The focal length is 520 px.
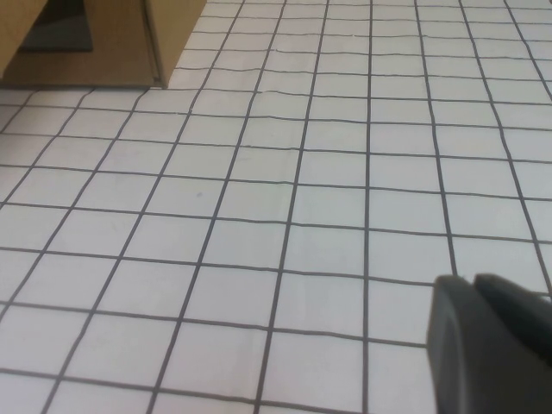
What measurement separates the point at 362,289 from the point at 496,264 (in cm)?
7.7

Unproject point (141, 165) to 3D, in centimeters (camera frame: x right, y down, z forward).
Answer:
(-9.2, -3.4, 37.4)

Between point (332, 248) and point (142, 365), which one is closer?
point (142, 365)

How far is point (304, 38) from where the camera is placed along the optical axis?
51.8 cm

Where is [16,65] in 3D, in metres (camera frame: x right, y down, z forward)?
(-0.215, -0.126, 0.448)

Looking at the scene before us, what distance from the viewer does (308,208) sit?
1.088ft

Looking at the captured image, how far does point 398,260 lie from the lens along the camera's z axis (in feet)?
0.97

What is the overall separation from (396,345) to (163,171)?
200mm

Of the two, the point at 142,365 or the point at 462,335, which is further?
the point at 142,365

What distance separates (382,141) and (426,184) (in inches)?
2.15

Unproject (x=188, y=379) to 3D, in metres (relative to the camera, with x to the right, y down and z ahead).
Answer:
(-0.038, 0.078, 0.247)

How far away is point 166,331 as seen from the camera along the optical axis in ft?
0.88

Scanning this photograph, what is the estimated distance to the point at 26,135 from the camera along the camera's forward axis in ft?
1.34

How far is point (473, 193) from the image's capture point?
33.5 centimetres

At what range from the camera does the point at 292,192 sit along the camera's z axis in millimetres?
344

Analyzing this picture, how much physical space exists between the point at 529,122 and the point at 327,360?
0.844ft

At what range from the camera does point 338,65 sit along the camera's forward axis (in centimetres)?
47.2

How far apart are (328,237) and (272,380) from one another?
99 millimetres

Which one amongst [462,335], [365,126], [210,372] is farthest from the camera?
[365,126]

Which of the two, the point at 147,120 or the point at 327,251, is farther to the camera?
the point at 147,120

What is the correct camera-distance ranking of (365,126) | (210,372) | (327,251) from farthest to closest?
1. (365,126)
2. (327,251)
3. (210,372)

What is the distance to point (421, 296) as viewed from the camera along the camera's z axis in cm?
27.6

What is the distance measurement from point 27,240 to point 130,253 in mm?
68
